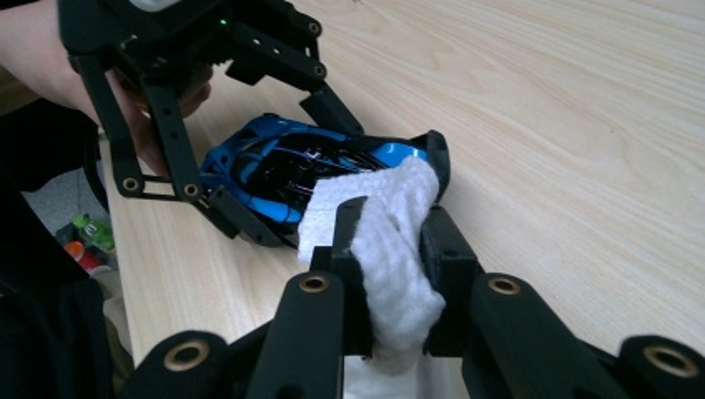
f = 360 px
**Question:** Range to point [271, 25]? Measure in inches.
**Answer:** about 7 in

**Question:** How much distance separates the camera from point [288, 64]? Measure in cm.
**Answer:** about 17 cm

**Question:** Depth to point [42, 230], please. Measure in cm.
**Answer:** about 39 cm

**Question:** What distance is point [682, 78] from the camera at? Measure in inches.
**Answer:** about 8 in

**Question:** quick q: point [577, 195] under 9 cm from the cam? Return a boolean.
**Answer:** false

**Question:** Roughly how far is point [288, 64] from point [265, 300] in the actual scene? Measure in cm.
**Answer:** about 11 cm

